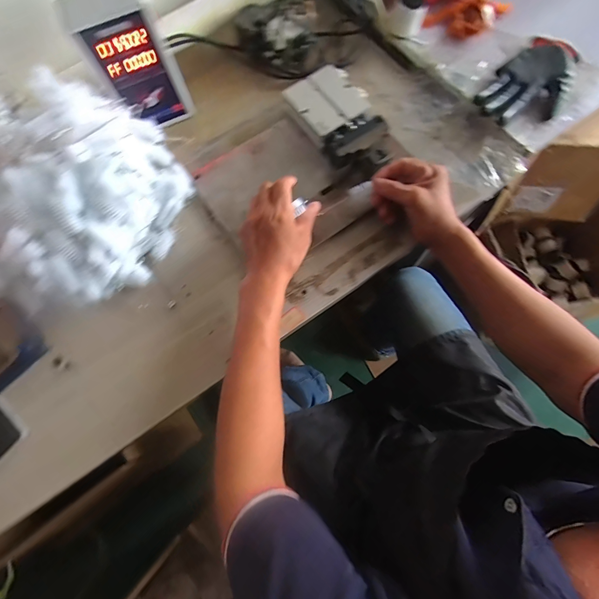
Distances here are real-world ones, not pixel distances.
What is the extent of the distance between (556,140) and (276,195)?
693 millimetres

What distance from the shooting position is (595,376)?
1.145ft

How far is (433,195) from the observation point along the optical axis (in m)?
0.424

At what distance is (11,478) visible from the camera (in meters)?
0.422

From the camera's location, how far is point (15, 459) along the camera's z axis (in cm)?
42.6

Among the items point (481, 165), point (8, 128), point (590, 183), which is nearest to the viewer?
point (8, 128)

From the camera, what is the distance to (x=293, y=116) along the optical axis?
1.776ft

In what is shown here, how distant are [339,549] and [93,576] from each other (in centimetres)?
112.1

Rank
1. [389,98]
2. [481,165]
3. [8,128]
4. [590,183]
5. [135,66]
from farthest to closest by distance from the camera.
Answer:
[590,183] → [389,98] → [481,165] → [135,66] → [8,128]

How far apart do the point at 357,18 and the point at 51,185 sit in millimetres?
587

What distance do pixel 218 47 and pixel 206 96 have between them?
8.2 centimetres

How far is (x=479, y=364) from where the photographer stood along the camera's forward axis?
1.748ft

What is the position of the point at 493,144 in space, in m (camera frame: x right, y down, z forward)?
(0.310, -0.248, 0.515)

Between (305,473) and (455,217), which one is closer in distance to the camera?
(455,217)

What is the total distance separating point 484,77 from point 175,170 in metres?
0.550

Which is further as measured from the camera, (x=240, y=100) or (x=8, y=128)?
(x=240, y=100)

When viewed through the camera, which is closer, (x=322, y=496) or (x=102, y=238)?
(x=102, y=238)

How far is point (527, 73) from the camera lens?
515 mm

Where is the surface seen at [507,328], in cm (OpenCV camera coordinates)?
(26.8, 3.7, 41.6)

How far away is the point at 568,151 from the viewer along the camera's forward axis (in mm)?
660

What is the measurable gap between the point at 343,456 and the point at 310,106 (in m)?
0.567

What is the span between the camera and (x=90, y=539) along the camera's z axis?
3.134ft

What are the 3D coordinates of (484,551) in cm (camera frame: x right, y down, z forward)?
(12.3, 16.8, 21.5)
